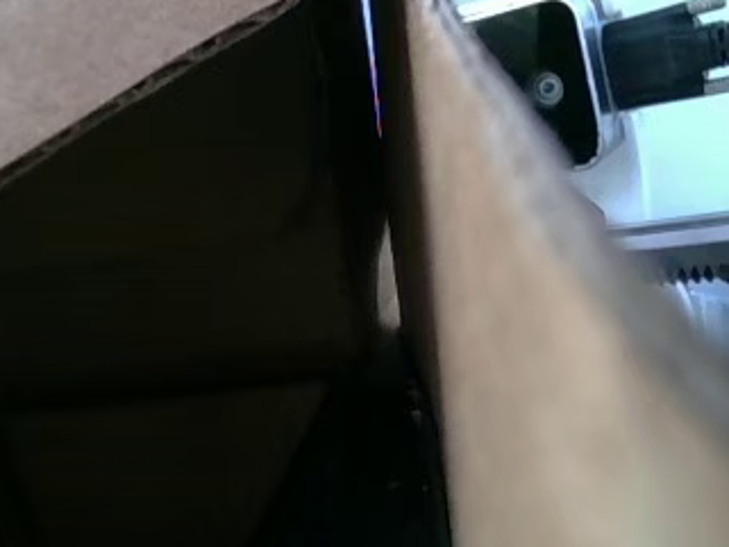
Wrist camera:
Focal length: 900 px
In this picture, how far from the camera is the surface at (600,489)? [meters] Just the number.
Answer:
0.056
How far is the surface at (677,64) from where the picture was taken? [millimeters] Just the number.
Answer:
184
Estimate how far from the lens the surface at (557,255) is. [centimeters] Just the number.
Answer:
6.4
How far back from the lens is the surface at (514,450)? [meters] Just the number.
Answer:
0.068
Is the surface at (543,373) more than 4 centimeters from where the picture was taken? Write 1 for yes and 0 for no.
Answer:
1
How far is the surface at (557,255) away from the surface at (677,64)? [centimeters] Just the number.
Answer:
13.6
